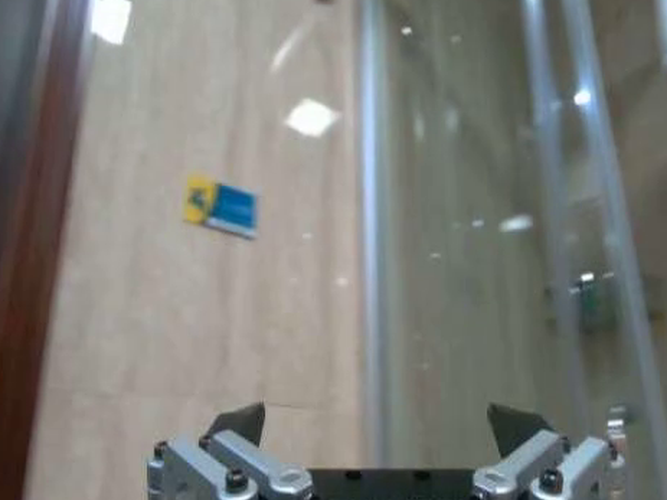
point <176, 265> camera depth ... 69.7 centimeters
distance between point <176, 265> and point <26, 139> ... 22.9 centimeters
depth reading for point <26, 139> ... 65.1 centimeters
